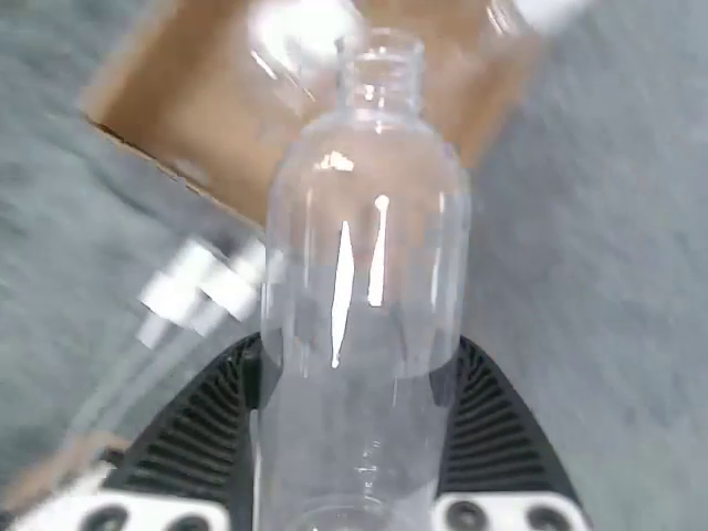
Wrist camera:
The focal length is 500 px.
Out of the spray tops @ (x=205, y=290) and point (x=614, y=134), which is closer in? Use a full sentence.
The nearer to the camera, of the spray tops @ (x=205, y=290) and point (x=614, y=134), is the spray tops @ (x=205, y=290).
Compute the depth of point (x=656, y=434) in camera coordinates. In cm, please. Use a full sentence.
The distance from the camera to point (x=656, y=434) comes out to 32.8 centimetres.
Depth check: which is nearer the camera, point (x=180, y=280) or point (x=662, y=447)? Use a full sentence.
Weighing point (x=180, y=280) against point (x=662, y=447) for camera distance, the nearer is point (x=180, y=280).
